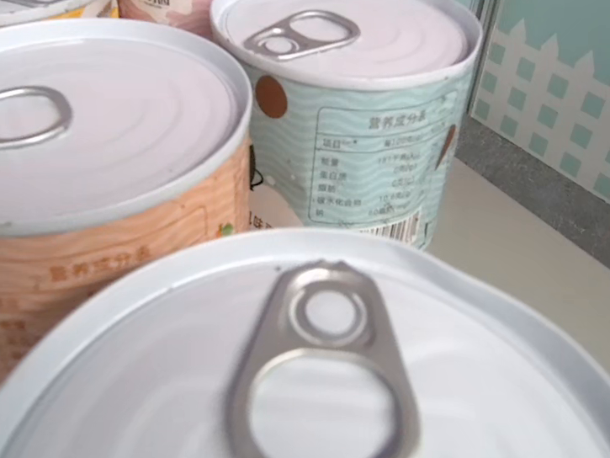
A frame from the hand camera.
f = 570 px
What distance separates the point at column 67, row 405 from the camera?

Roughly 0.066 m

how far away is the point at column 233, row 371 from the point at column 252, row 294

Roughly 0.013 m

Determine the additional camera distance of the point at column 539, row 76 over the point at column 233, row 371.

Roughly 0.798 m

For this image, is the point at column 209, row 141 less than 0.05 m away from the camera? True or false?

False

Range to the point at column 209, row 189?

Roughly 0.102 m

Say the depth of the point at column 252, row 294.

Roughly 0.082 m

